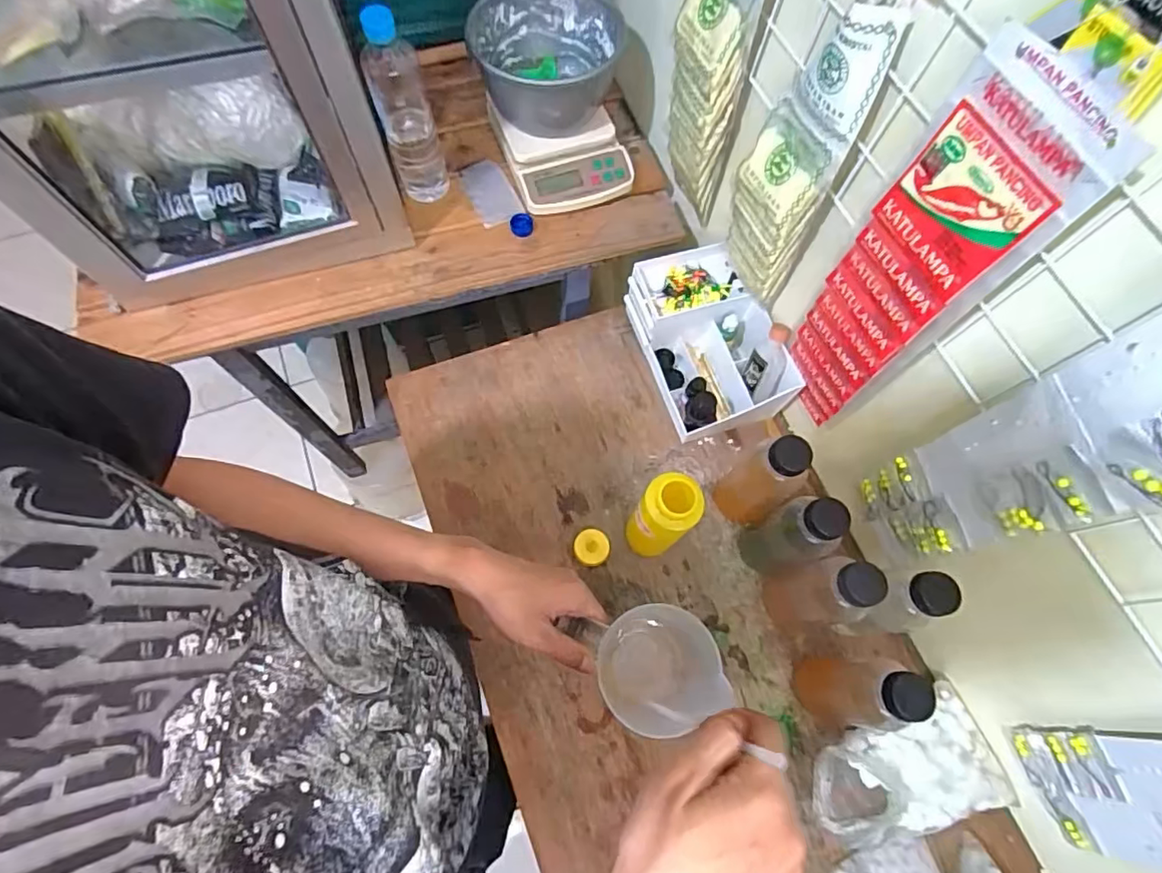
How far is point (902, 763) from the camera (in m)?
0.565
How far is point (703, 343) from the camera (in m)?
0.702
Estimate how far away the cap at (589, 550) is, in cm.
69.4
